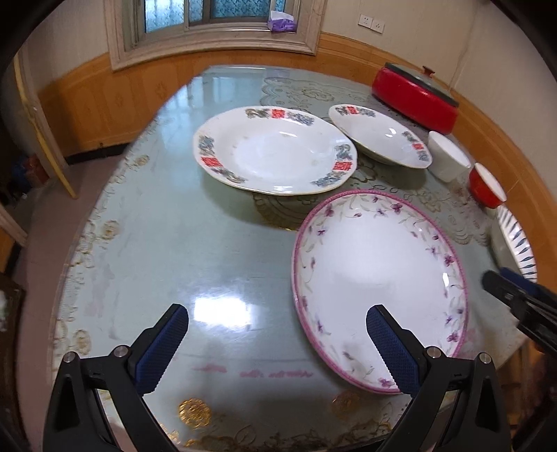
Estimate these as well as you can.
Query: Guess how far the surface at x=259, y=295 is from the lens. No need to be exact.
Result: 173 millimetres
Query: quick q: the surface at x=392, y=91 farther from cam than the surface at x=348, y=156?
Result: yep
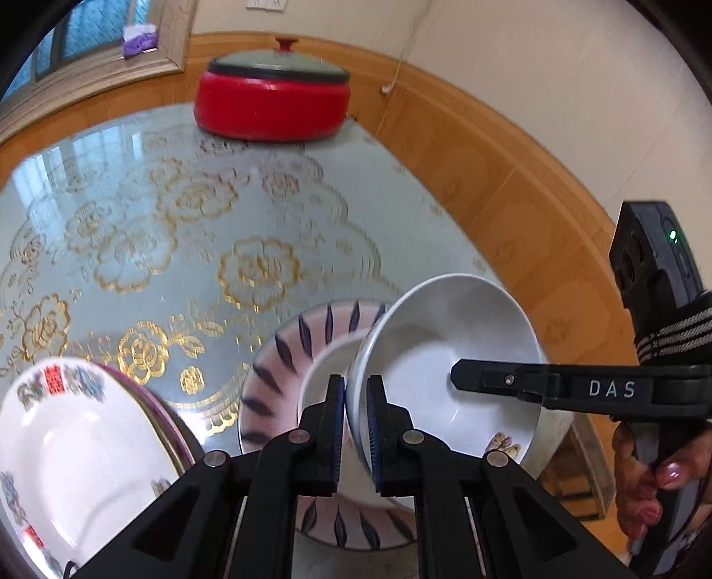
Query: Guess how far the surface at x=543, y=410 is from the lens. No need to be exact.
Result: 282 millimetres
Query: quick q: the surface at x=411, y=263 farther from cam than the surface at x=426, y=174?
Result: nope
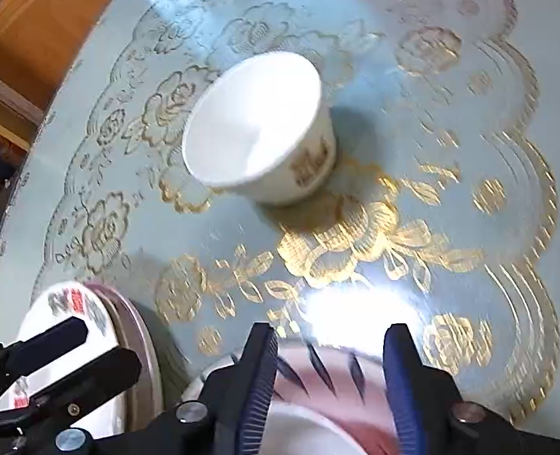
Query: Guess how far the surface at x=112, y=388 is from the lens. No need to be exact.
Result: 150 millimetres
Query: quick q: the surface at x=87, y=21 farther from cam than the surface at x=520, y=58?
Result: yep
